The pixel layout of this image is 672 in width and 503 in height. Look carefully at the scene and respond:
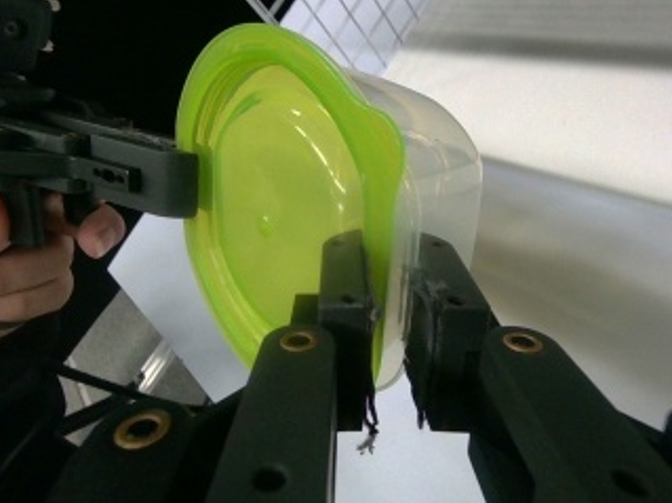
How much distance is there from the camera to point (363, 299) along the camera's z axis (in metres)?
0.077

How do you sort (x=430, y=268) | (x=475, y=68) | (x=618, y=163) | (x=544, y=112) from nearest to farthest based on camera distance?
1. (x=430, y=268)
2. (x=618, y=163)
3. (x=544, y=112)
4. (x=475, y=68)

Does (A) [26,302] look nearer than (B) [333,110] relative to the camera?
No

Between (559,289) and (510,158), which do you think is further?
(510,158)

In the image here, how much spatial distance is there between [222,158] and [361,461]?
20.1cm

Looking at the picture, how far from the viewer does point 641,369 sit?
0.214m

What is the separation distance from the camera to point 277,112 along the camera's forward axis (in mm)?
122

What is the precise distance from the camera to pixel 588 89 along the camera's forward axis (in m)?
0.274

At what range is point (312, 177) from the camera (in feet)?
0.379

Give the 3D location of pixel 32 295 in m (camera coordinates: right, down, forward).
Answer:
(-0.142, 0.021, 0.214)

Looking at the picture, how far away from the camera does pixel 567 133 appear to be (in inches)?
10.65

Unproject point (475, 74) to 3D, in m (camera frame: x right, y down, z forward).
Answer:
(0.100, -0.128, 0.329)

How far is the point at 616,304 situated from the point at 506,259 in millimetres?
62

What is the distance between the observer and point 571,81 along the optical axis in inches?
11.14

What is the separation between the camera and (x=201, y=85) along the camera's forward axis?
14.5cm

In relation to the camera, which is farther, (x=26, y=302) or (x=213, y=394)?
(x=213, y=394)

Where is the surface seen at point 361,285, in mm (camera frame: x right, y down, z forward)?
(5, 6, 82)

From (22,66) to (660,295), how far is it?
32.0 cm

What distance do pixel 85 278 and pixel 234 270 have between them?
139.0 centimetres

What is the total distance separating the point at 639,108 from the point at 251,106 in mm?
230

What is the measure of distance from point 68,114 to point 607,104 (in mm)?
283

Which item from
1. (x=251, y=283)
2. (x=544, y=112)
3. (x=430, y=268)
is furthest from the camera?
(x=544, y=112)

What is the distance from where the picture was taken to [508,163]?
28.8 cm
